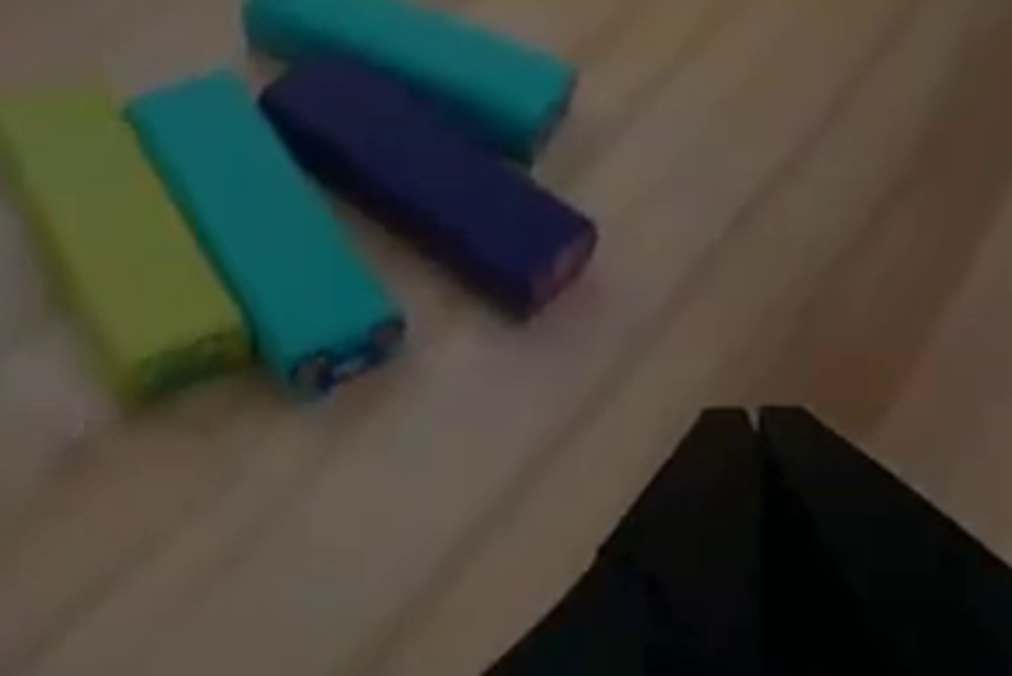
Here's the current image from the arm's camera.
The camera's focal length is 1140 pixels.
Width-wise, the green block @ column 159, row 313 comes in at 24 mm.
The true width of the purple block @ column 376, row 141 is 25 mm.
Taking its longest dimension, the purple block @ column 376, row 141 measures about 78 mm.
